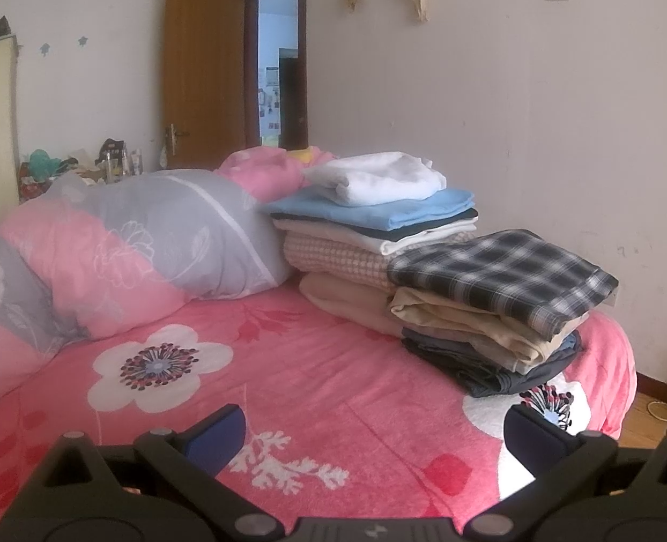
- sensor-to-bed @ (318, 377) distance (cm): 55
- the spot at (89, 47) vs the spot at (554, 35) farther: spot at (89, 47)
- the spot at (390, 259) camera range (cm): 56
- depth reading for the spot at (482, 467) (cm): 37
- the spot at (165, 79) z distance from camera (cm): 216
